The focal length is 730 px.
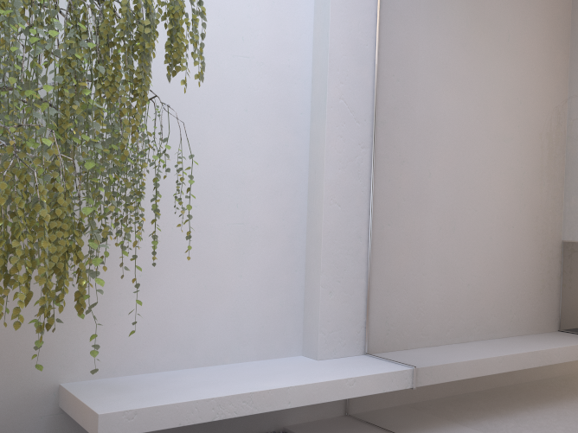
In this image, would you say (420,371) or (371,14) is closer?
(420,371)

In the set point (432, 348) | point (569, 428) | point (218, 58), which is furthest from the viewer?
point (218, 58)

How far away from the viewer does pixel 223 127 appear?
4114 millimetres

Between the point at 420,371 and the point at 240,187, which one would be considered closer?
the point at 420,371

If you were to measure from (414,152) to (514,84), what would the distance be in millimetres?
826

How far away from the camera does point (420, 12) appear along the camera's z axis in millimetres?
3871

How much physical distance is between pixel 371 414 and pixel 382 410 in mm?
114

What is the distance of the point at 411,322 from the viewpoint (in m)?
3.85

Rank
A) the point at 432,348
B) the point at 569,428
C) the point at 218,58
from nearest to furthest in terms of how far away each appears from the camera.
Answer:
the point at 569,428
the point at 432,348
the point at 218,58

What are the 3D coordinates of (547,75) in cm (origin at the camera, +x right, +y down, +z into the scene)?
(105, -61, 298)

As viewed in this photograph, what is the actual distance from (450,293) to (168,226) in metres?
1.44

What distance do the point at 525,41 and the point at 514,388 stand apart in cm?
156

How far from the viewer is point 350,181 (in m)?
4.21

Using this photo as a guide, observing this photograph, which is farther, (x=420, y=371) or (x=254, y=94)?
(x=254, y=94)

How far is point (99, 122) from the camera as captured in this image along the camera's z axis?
9.08ft

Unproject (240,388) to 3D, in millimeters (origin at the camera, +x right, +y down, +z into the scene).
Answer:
(-189, 779, 3529)

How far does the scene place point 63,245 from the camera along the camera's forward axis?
2.30 m

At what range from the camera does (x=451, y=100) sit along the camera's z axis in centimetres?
360

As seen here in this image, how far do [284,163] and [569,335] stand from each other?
2.00m

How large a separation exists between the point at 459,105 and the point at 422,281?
36.5 inches

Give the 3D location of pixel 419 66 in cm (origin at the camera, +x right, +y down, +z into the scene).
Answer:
(64, -79, 387)

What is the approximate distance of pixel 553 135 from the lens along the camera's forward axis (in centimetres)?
294

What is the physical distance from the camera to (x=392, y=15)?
4.12 meters
